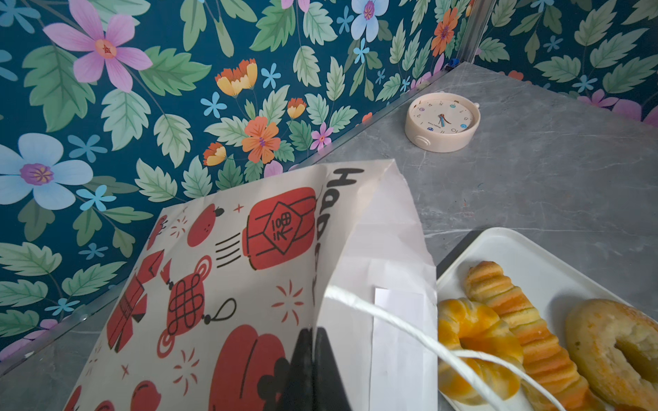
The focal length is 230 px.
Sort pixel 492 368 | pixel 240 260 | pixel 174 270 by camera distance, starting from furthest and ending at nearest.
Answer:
pixel 492 368 > pixel 174 270 > pixel 240 260

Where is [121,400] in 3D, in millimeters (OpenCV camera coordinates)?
(-135, 119, 141)

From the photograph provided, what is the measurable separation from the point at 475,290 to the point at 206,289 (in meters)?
0.296

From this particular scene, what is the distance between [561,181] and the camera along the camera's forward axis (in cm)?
39.5

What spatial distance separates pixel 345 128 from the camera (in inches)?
20.33

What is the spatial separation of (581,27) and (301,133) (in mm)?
580

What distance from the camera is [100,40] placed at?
217 millimetres

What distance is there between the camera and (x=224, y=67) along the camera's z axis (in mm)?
301

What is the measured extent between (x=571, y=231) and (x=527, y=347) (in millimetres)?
197

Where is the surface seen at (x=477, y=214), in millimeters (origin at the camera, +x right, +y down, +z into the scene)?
(225, 14, 371)

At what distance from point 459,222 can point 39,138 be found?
0.523 m

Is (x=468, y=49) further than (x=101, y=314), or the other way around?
(x=468, y=49)

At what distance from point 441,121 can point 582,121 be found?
260mm

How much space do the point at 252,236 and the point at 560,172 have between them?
50.1 centimetres

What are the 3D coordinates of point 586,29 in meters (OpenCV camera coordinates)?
(0.496, -0.318, 0.491)

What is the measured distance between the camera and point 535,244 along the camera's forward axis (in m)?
0.333

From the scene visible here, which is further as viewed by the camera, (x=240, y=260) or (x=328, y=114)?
(x=328, y=114)

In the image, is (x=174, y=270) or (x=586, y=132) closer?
(x=174, y=270)

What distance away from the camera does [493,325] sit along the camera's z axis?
9.61 inches

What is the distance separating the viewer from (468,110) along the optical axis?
466 millimetres

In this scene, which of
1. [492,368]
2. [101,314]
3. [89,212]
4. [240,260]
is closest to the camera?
[240,260]

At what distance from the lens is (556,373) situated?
234mm

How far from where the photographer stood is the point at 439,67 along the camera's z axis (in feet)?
2.046
